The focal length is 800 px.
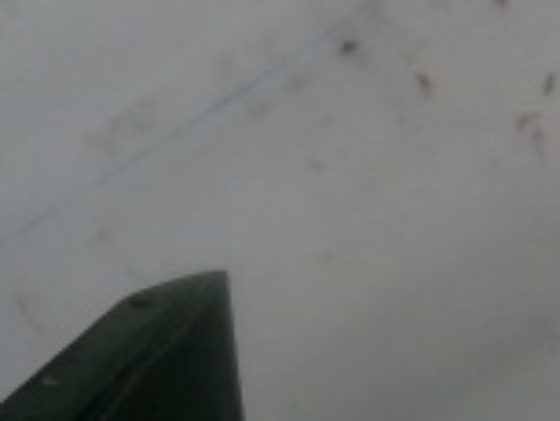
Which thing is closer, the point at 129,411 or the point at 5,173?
the point at 129,411

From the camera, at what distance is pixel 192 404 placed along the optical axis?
0.294 ft

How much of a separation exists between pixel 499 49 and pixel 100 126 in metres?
0.085

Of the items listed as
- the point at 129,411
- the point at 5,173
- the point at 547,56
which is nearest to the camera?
the point at 129,411

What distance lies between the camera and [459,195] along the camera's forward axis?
0.162 m

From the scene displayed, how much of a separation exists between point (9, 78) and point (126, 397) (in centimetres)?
12.4

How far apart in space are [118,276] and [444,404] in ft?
0.242

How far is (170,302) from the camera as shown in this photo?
93 mm

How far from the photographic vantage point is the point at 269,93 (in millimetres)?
172

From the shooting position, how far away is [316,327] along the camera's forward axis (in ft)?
0.557

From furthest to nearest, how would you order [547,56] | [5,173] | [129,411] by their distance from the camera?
[5,173]
[547,56]
[129,411]

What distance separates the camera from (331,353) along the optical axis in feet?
0.555

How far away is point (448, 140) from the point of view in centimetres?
16.3

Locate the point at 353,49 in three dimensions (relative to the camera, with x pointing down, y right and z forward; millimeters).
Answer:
(-33, 16, 168)

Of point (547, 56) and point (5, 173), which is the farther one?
point (5, 173)

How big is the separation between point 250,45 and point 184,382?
99 millimetres

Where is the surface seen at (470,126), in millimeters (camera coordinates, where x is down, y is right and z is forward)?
(-18, 39, 162)

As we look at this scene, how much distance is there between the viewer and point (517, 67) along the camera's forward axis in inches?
6.28

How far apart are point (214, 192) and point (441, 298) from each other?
0.172 feet

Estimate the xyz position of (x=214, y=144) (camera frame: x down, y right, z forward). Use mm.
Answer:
(-13, -13, 175)

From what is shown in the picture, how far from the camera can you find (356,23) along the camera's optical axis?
0.167 metres
